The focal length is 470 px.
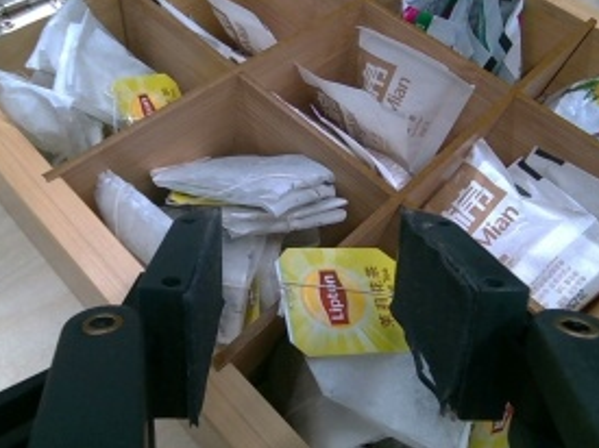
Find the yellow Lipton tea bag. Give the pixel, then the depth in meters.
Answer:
(338, 299), 0.114 meters

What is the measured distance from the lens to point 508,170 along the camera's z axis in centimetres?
18.1

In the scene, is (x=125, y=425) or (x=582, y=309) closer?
(x=125, y=425)

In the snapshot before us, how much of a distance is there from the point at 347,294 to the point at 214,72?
9.9 centimetres

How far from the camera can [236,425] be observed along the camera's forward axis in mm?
101

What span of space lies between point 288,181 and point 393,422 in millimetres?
64

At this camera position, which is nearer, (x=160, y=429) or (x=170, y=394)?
(x=170, y=394)

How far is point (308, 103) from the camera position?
0.192 meters

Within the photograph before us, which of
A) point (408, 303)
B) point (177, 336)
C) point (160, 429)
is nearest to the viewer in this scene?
point (177, 336)

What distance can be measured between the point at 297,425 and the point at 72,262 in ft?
0.229

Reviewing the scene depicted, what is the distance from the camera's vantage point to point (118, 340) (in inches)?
2.50

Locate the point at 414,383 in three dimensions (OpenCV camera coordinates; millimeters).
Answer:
(27, 38, 113)

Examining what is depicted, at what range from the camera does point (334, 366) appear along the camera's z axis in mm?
106

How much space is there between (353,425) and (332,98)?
11.8cm

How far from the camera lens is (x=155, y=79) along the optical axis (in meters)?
0.170

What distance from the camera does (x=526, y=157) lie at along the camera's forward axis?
7.02 inches

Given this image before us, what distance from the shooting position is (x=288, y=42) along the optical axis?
0.564ft

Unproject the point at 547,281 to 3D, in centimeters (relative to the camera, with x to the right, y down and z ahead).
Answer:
(8.7, 2.0, 17.1)
